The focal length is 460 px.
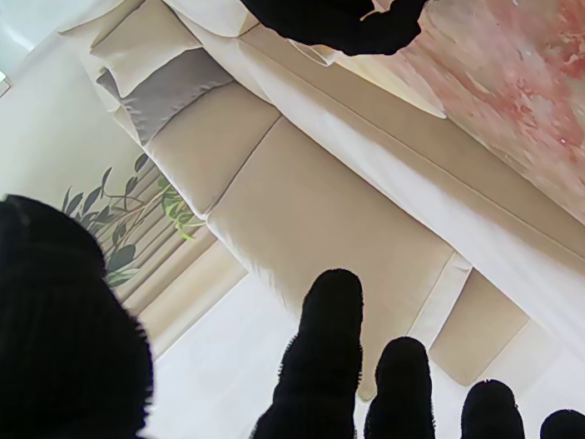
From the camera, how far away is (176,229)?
0.785 metres

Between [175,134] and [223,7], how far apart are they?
0.304 m

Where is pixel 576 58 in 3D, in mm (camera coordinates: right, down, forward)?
(191, -109, 284)

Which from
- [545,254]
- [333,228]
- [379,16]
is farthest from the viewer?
[333,228]

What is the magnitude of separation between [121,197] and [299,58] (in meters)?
0.399

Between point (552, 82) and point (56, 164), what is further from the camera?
point (56, 164)

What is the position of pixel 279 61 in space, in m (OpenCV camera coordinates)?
(-0.018, -0.282, 0.853)

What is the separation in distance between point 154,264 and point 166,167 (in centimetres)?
17.4

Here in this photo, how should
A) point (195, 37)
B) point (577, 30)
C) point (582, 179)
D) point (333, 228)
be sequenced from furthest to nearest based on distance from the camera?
point (195, 37) > point (333, 228) > point (582, 179) > point (577, 30)

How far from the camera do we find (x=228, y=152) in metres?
0.802

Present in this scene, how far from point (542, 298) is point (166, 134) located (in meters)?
0.689

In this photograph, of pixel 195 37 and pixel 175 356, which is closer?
pixel 175 356

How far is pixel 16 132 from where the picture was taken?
1.096m

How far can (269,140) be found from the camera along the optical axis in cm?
77.8

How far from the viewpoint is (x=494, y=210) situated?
557 mm

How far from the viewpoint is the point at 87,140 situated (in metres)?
0.980

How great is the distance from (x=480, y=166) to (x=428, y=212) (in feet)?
0.316

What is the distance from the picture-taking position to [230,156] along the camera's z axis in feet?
2.610

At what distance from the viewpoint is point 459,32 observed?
0.403 m

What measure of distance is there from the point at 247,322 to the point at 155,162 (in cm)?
36.7

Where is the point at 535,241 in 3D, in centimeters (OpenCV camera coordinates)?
(29.9, 2.6, 51.9)

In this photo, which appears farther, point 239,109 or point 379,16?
point 239,109

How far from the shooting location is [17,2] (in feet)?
8.843
